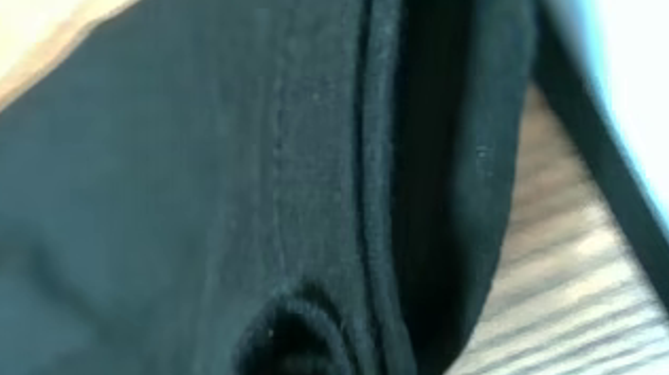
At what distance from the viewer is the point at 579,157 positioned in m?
0.151

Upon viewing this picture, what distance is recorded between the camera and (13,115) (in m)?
0.206

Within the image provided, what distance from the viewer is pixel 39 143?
20.4 centimetres

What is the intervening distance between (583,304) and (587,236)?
0.054 feet

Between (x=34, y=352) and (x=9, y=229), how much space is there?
4.2cm

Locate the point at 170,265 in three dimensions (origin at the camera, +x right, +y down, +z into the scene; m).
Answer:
(-0.048, 0.023, 0.200)

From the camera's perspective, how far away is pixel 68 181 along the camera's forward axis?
0.668ft

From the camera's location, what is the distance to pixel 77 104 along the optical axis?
7.71 inches

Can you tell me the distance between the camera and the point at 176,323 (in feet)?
0.672

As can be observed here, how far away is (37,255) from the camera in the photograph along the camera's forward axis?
0.214 metres

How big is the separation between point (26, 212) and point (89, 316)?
0.038 meters

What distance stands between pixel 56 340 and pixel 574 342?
0.157 meters

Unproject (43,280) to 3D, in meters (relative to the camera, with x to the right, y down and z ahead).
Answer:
(-0.091, 0.029, 0.215)

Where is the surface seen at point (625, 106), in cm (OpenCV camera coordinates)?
(5.6, -1.6, 13.2)

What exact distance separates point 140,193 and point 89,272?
0.110 feet

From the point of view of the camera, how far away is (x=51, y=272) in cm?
21.4

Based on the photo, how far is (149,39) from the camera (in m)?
0.181

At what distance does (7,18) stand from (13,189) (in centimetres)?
5.2
